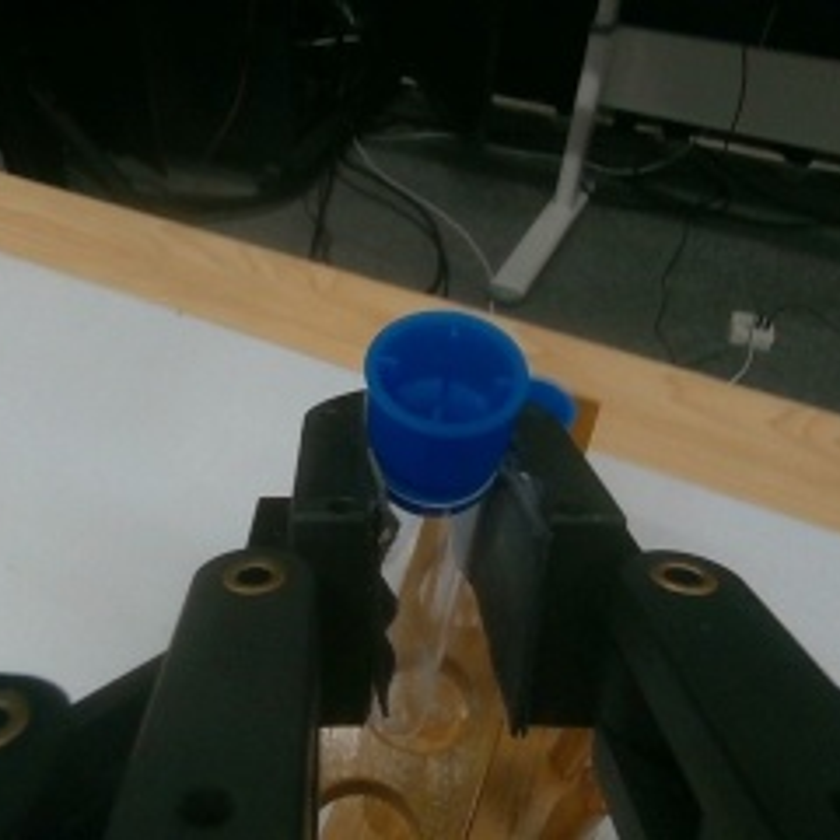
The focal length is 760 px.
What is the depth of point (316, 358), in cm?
36.3
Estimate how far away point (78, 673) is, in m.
0.25
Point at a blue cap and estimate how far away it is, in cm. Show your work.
Position in the image: (446, 365)
Edge pixels: (446, 313), (446, 509)
Apparent size = 509 - 313 = 196 px
True size: about 2.2 cm
Distance = focal length * true size / apparent size = 760 * 2.2 / 196 = 8.5 cm
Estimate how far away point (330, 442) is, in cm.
9.1
